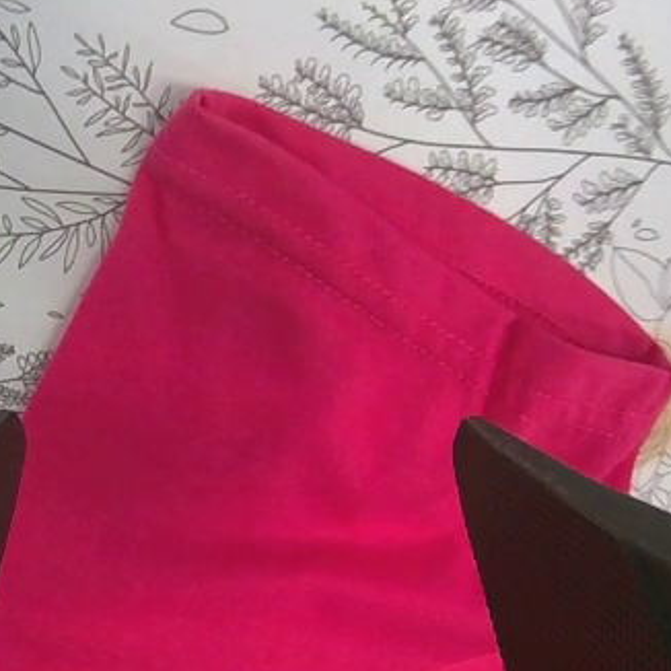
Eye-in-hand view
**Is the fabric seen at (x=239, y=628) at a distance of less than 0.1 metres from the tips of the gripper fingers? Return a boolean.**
true

